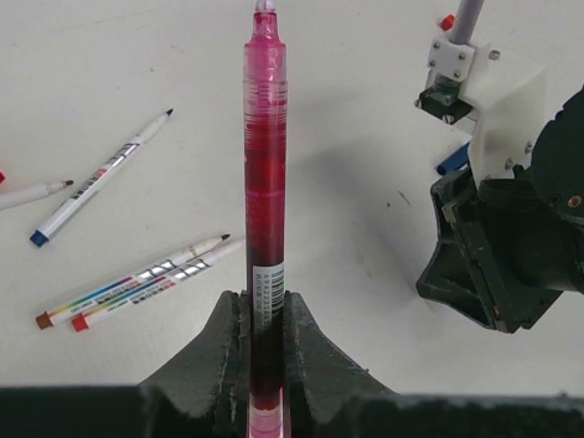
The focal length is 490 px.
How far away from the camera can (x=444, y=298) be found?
0.349m

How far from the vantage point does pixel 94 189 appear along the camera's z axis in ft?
1.059

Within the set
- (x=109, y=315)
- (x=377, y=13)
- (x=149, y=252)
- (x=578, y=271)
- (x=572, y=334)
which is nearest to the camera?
(x=578, y=271)

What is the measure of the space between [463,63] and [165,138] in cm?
21.1

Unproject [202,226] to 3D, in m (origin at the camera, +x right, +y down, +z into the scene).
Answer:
(-0.064, 0.005, 0.344)

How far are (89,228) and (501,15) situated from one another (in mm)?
441

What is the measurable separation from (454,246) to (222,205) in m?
0.161

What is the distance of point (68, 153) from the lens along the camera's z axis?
1.089 ft

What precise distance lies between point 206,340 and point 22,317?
247 mm

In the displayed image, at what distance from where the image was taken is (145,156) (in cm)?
34.8

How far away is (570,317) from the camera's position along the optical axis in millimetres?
415

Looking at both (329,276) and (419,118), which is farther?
(419,118)

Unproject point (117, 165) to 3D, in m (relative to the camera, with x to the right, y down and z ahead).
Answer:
(-0.121, -0.037, 0.333)

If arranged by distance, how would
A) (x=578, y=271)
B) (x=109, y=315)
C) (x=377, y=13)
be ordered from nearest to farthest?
(x=578, y=271) → (x=109, y=315) → (x=377, y=13)

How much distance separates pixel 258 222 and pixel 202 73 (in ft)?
0.968

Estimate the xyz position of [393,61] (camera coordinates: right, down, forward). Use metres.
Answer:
(0.090, -0.139, 0.442)

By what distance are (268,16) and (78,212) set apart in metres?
0.262

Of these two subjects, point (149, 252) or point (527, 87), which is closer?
point (527, 87)

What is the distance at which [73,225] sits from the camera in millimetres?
318

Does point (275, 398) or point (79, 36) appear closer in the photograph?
point (275, 398)

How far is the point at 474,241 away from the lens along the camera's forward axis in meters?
0.269

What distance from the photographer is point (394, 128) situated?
1.378ft

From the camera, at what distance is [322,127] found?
399mm
